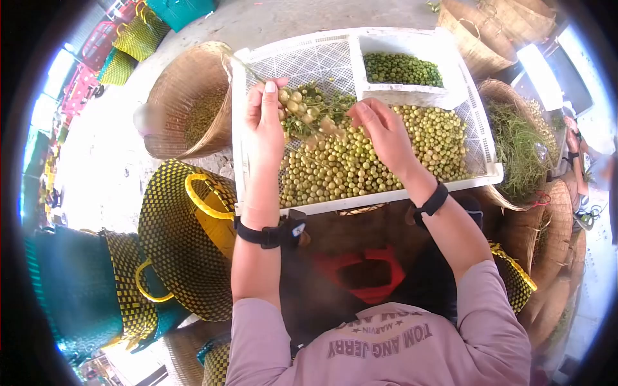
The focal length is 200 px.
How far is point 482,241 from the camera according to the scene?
0.24 meters

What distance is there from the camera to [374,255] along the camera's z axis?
828mm

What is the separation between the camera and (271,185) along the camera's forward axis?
0.26m

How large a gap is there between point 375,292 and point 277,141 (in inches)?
20.60

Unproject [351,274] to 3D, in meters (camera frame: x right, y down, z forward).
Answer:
(0.108, 0.305, 0.772)

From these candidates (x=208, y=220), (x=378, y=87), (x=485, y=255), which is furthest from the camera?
(x=208, y=220)

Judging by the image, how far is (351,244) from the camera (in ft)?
2.93

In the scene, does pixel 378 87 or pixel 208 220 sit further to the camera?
pixel 208 220

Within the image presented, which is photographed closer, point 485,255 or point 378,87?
point 485,255

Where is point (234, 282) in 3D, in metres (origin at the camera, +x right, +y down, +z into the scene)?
(-0.151, 0.137, 0.287)

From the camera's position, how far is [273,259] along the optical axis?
0.31 metres

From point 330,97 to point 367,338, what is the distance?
0.60 metres

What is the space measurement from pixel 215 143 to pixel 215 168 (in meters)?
0.44

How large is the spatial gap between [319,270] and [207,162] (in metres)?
0.92

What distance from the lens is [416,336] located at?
0.20m

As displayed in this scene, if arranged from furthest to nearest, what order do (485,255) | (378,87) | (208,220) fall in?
(208,220) → (378,87) → (485,255)

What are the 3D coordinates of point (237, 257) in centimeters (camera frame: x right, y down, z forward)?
(-13.8, 9.0, 28.1)

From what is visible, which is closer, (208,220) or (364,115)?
(364,115)

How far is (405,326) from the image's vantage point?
0.23 metres

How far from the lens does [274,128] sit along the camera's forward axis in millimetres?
229

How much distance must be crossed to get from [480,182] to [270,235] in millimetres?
588

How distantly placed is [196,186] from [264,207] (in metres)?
0.92

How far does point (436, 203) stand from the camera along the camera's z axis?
25.7 centimetres
